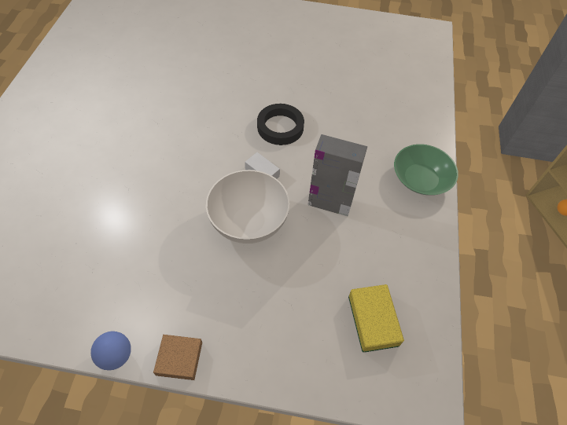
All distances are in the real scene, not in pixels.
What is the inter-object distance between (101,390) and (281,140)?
970 mm

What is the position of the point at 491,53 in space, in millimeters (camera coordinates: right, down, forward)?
(1065, -819, 2353)

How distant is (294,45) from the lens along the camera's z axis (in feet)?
4.099

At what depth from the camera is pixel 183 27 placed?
1.275 m

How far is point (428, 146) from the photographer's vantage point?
102.5 centimetres

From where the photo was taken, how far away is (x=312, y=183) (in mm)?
903

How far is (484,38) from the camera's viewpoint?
2417mm

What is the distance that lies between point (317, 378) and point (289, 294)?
157 millimetres

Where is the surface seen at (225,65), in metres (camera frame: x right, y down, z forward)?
(-0.150, -0.380, 1.197)

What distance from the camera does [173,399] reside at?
1.409 meters

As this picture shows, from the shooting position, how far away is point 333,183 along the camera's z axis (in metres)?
0.882

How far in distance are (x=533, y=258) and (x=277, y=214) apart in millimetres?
1237

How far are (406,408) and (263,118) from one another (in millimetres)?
673

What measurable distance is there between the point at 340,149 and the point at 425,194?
0.809 ft

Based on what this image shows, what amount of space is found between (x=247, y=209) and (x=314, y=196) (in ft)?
0.467

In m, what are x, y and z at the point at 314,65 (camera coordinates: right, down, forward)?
(0.081, -0.385, 1.209)

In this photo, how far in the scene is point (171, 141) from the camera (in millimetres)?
1054

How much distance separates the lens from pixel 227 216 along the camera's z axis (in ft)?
3.087
